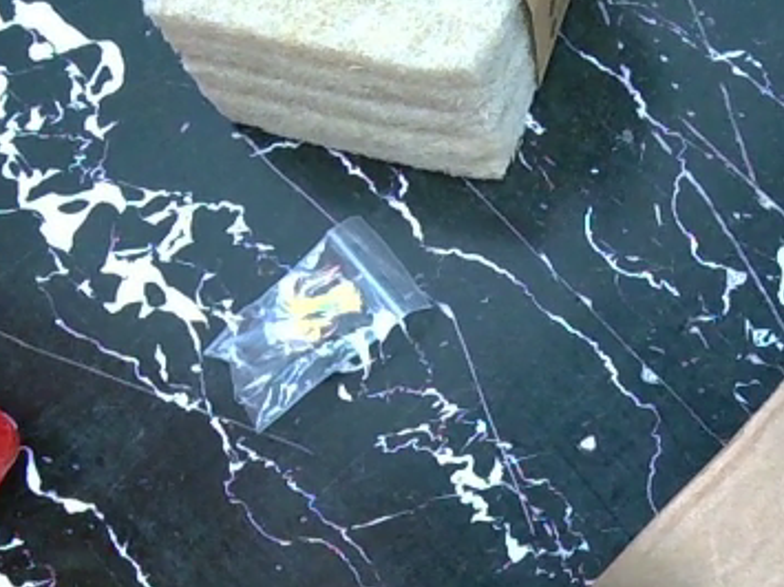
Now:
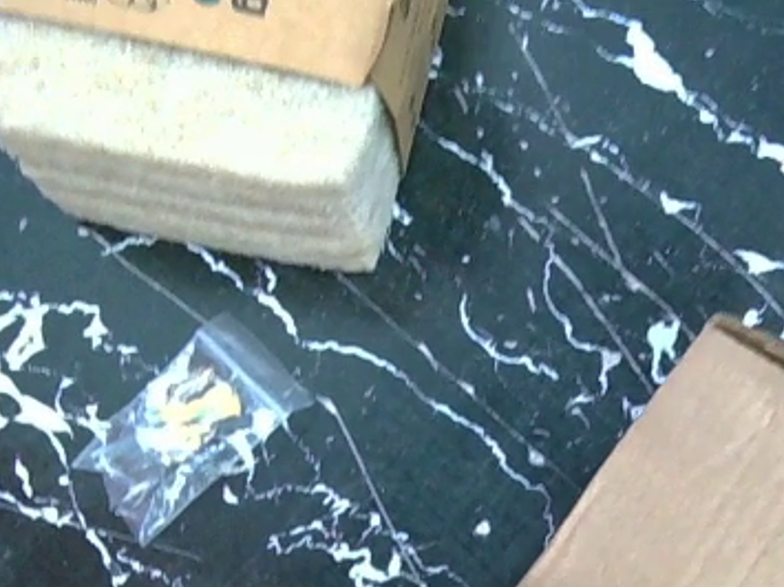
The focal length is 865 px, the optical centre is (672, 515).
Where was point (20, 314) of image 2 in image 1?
[174, 210]
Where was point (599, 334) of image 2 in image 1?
[726, 252]
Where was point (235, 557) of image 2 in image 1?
[344, 453]
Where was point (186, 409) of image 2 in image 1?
[311, 303]
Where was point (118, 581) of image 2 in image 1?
[234, 467]
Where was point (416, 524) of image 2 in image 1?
[521, 433]
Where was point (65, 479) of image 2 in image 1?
[197, 367]
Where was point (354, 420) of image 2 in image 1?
[469, 326]
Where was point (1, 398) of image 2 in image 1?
[149, 287]
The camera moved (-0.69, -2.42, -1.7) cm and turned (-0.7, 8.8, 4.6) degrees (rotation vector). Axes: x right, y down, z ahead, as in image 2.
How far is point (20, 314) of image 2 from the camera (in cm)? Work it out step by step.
Match in image 1: (174, 210)
Lens distortion: too large to triangulate
Depth ≈ 25.8 cm
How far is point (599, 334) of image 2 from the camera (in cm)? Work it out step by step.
Match in image 1: (726, 252)
Lens distortion: small
With the camera's turn undone = (726, 252) rotated by (0.7, -8.8, -4.6) degrees = (571, 241)
Shift in y = 241 - 334 = -93 px
Pixels from centre = 241 - 515 = -274 px
Depth = (focal length * move down - pixels from centre * move ahead) / shift = (865 * (-2.42) - (-274) * (-1.7)) / (-93) = (-2093.3 - 465.8) / (-93) = -2559.1 / (-93) = 27.5 cm
